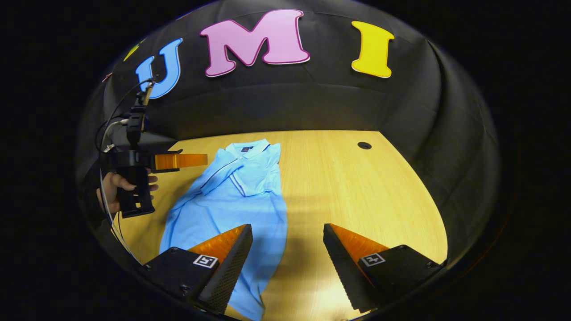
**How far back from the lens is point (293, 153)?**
I'd estimate 18.4 inches.

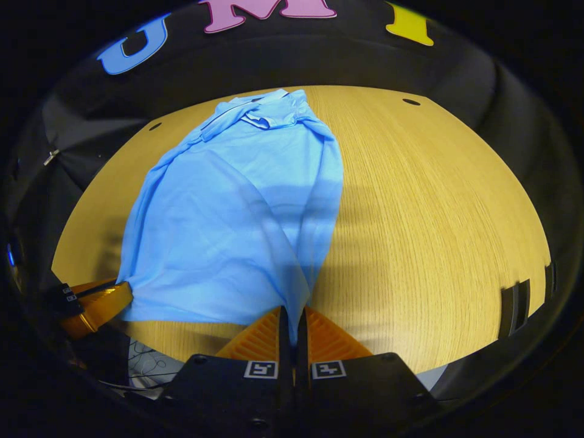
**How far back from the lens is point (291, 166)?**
I'd estimate 8.9 inches.

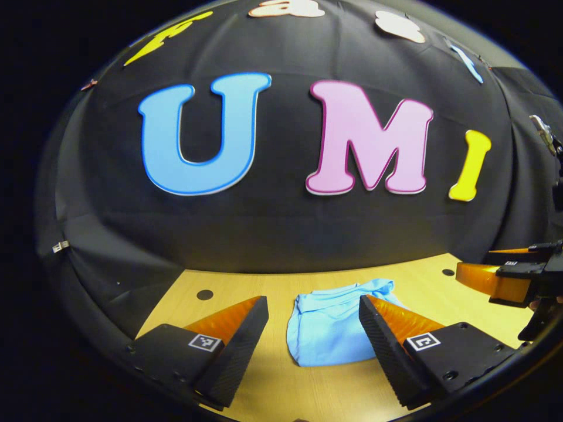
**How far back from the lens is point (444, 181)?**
I'd estimate 15.6 inches.

